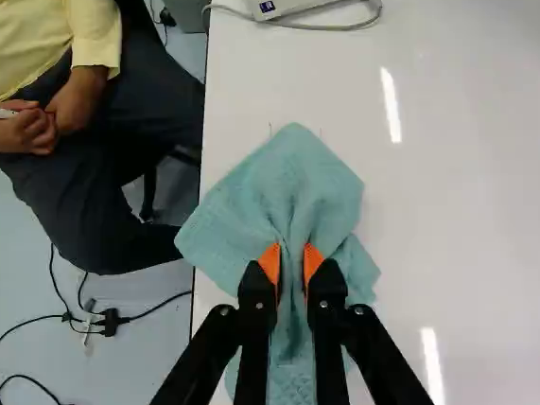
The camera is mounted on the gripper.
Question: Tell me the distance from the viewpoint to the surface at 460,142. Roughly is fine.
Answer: 23 centimetres.

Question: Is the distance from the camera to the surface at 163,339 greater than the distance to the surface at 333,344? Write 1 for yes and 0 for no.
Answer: 1

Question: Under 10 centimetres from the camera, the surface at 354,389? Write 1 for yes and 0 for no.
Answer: 0

